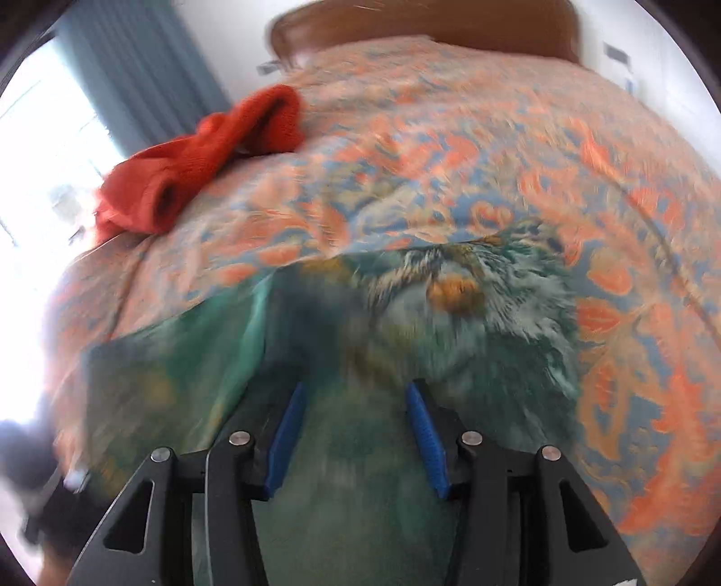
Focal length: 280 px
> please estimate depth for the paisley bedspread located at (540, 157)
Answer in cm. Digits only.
21.7
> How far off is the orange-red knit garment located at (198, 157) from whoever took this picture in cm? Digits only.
38.0
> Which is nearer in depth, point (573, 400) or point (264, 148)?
point (573, 400)
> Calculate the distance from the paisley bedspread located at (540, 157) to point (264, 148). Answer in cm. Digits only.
42.9
